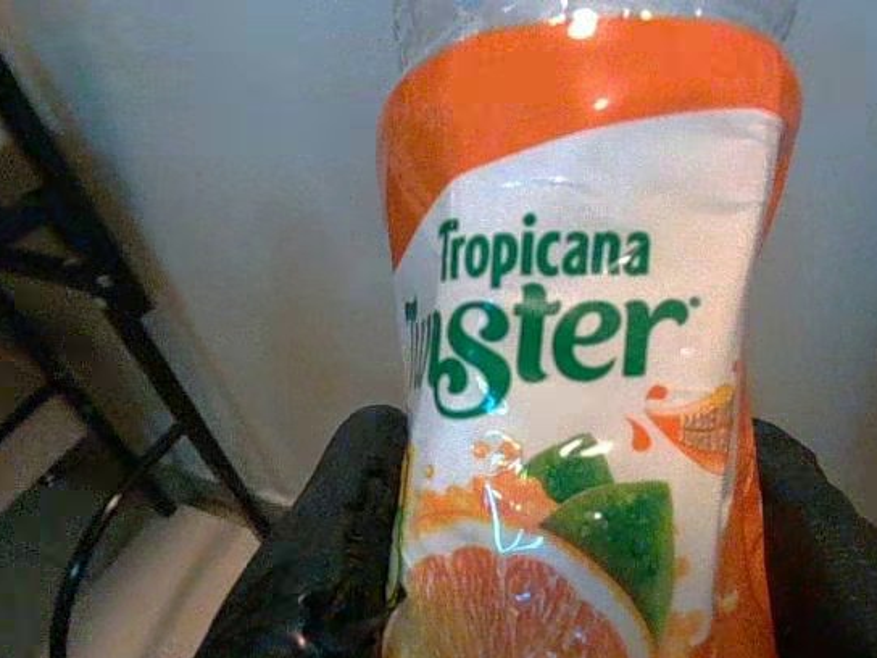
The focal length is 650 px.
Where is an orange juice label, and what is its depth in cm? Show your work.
Location: (586, 420)
Endpoints: (407, 385), (744, 388)
Apparent span = √((744 − 407)² + (388 − 385)²) = 337 px
Physical span ≈ 3.5 cm
Distance = focal length × physical span / apparent span = 650 × 3.5 / 337 = 6.8 cm
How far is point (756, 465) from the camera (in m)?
0.076
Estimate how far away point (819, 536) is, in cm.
6.7
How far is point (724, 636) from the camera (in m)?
0.065
